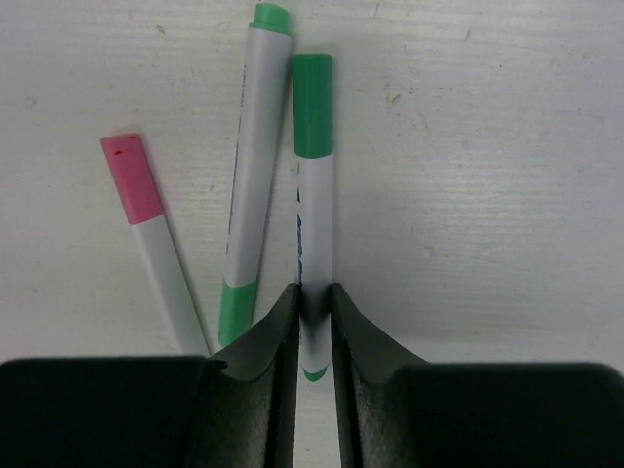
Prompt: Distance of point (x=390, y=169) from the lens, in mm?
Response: 130 mm

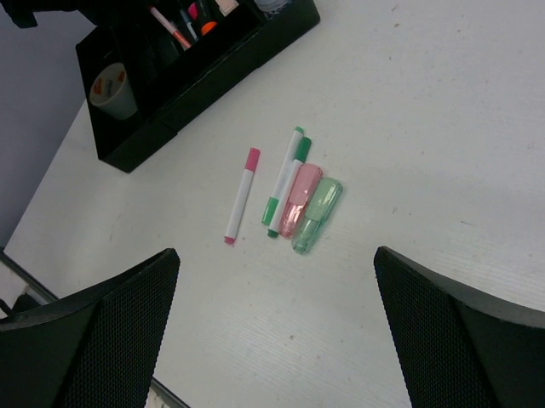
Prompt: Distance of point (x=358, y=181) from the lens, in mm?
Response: 351 mm

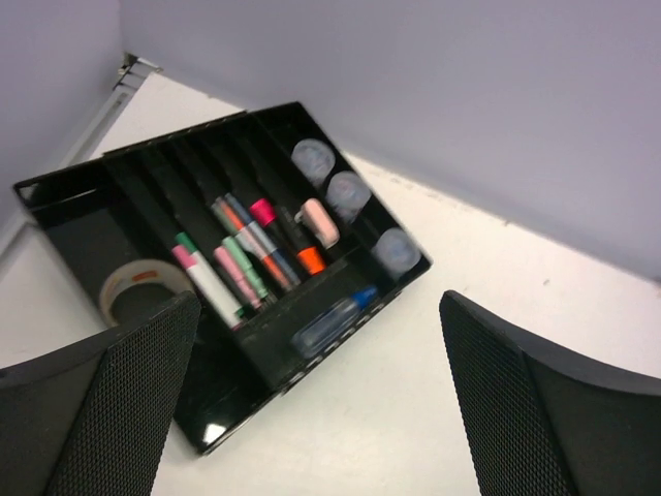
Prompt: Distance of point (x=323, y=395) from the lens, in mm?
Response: 457 mm

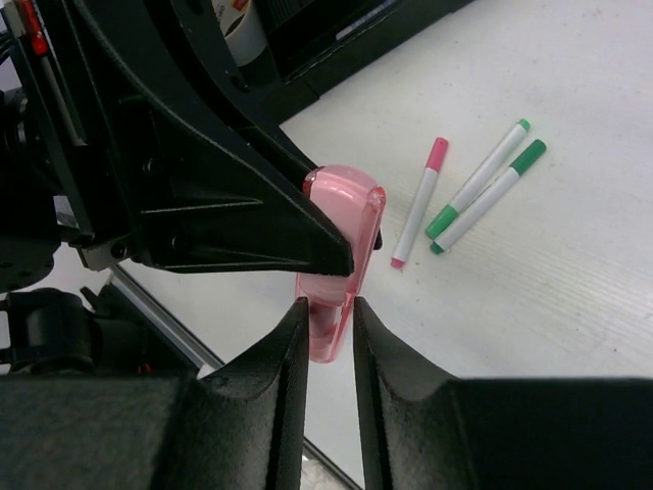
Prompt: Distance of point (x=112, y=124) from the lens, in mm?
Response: 126 mm

